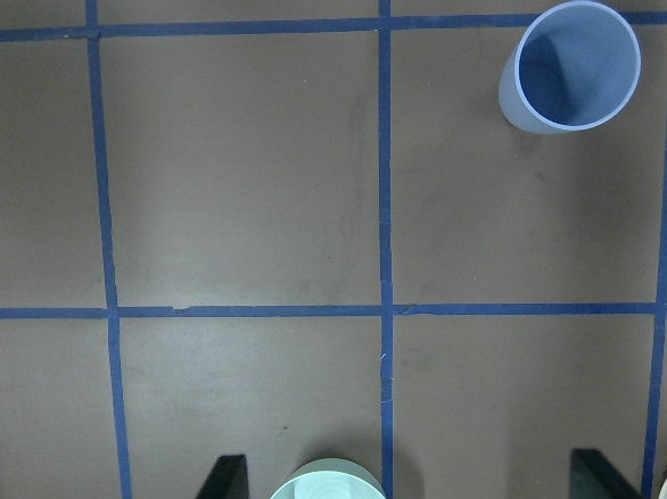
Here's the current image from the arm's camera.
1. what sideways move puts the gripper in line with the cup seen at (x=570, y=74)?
right 0.148m
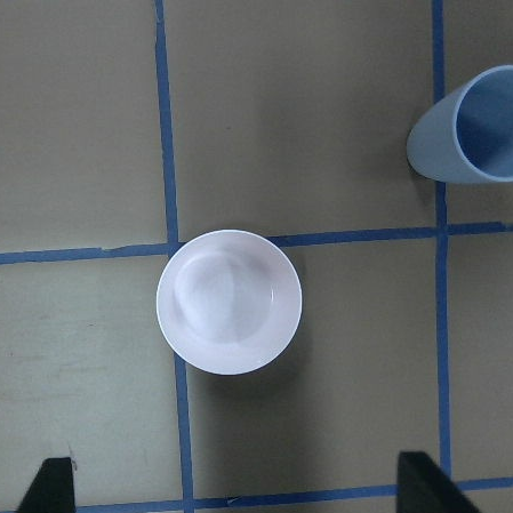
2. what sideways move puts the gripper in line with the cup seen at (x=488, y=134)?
right 0.229m
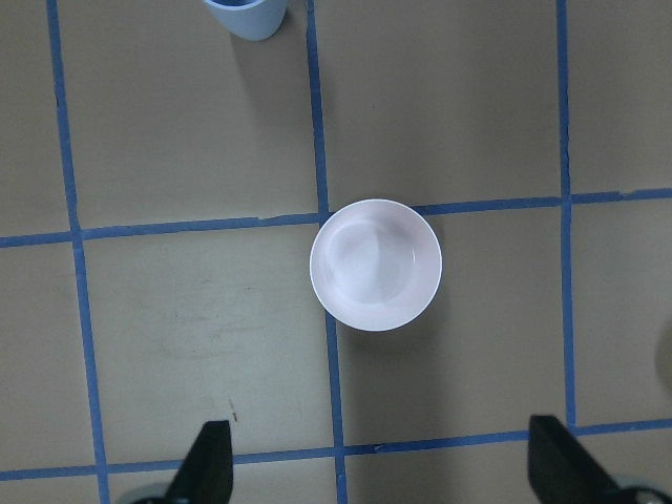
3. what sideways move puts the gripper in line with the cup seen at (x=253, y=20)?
left 0.084m
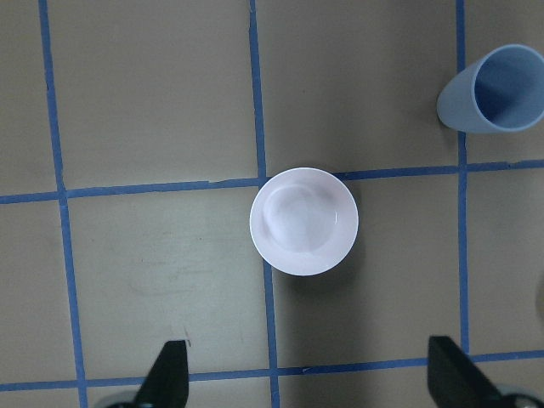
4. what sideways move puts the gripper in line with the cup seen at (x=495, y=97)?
right 0.229m
